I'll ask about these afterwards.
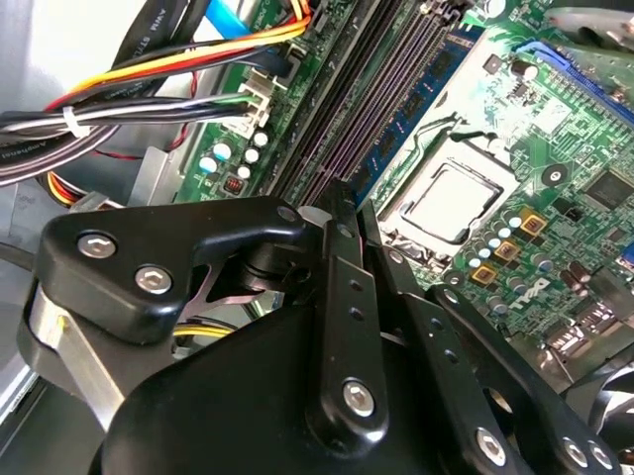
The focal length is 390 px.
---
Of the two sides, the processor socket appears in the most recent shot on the right.
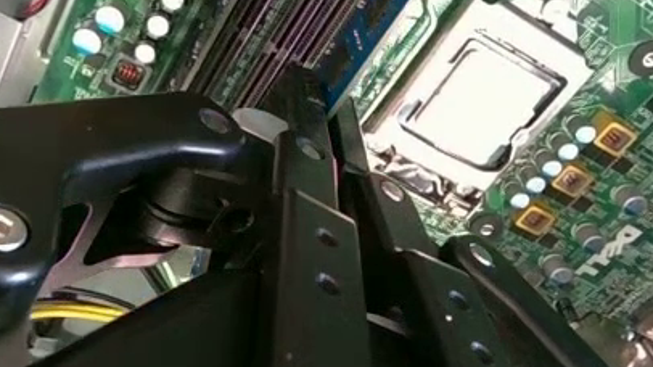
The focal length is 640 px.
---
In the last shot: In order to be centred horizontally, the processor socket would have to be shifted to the left.
